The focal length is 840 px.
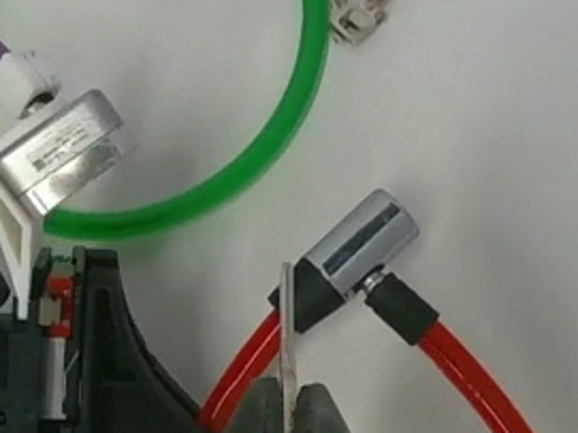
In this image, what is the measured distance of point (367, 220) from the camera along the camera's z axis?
1.077 ft

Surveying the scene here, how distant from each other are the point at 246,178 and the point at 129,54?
9.0 cm

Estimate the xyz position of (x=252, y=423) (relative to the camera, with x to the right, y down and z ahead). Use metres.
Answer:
(-0.005, 0.029, 0.117)

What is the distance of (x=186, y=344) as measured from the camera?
363 mm

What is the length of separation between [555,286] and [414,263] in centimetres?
6.1

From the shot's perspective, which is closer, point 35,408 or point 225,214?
point 35,408

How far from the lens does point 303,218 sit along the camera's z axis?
0.375 meters

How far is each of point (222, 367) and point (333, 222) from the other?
8.0cm

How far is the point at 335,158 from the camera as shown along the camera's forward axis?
382mm

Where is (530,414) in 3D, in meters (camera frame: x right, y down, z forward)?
(0.100, 0.083, 0.340)

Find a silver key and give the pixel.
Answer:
(289, 335)

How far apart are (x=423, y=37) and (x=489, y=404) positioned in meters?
0.176

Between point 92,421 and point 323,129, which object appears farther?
point 323,129

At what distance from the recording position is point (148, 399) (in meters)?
0.280

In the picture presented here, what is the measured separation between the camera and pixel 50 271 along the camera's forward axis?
27.4 centimetres

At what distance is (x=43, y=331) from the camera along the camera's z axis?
26.7cm

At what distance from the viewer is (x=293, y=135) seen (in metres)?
0.385

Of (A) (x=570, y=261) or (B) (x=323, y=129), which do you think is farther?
(B) (x=323, y=129)
